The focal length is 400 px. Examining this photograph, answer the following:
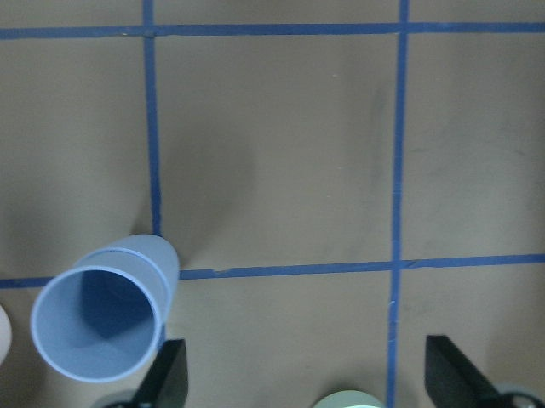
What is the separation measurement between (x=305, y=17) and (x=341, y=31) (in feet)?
0.119

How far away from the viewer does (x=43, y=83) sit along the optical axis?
367 millimetres

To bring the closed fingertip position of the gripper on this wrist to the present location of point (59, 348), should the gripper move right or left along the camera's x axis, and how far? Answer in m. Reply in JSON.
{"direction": "left", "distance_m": 0.163}

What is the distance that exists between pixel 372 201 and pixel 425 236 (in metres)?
0.069

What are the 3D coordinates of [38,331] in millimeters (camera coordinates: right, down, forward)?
(-158, 86, 266)

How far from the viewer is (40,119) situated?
0.372 meters

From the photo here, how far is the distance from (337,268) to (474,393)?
0.986 feet

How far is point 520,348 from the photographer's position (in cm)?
43.9

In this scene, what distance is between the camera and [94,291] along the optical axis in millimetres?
342

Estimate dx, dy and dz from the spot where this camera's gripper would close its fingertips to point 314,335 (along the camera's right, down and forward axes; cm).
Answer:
(3.1, 8.0, 25.9)

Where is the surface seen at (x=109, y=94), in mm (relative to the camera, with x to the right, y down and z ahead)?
(-155, -104, 372)

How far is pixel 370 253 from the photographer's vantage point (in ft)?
1.347

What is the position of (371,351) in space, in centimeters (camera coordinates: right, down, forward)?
(10.6, 15.8, 42.6)

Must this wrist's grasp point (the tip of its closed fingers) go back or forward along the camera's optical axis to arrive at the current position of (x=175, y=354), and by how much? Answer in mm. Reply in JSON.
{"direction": "back", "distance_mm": 27}

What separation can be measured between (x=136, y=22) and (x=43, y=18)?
0.084 meters

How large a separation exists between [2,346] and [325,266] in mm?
324

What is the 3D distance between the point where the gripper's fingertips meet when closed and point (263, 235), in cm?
24.2

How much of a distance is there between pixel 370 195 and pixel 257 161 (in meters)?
0.119

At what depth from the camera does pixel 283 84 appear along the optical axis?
0.380 m

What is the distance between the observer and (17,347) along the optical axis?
1.301ft

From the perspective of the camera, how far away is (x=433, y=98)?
15.41 inches

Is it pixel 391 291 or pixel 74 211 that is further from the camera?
pixel 391 291

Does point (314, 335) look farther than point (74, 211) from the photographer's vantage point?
Yes

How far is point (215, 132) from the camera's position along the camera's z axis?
1.256 feet

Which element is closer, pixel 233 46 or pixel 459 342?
pixel 233 46
